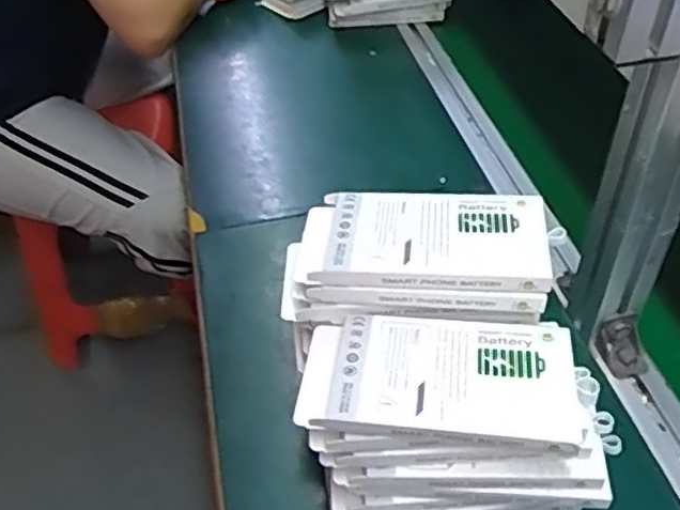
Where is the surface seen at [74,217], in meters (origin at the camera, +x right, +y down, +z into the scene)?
(-0.380, -0.053, 0.994)

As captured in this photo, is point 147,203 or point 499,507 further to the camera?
point 147,203

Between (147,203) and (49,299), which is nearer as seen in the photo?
(147,203)

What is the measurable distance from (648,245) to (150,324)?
1.074 meters

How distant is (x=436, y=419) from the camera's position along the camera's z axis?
361mm

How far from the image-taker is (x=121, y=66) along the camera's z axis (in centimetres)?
118.5

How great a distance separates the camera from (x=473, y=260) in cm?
40.4

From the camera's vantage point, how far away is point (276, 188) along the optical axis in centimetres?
69.7

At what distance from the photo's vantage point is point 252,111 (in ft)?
2.580

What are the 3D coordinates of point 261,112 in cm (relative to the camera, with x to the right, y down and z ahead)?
(-9.0, -16.2, 79.0)

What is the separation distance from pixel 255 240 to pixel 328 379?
0.863ft

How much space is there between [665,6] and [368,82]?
1.758ft

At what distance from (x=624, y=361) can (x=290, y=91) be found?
0.519 metres

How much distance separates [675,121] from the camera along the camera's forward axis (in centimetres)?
40.0

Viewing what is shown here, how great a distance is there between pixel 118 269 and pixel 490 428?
133.6 cm

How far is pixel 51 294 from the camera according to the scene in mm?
1319

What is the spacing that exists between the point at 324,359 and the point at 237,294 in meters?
0.204

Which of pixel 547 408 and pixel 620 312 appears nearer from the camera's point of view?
pixel 547 408

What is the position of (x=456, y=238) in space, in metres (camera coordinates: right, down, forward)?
(0.071, -0.010, 0.419)

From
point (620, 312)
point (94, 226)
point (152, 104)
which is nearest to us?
point (620, 312)

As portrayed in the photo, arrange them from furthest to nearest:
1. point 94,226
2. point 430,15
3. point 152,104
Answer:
1. point 152,104
2. point 94,226
3. point 430,15

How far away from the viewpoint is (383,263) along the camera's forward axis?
407 mm

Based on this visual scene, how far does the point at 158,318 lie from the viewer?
135.4 centimetres
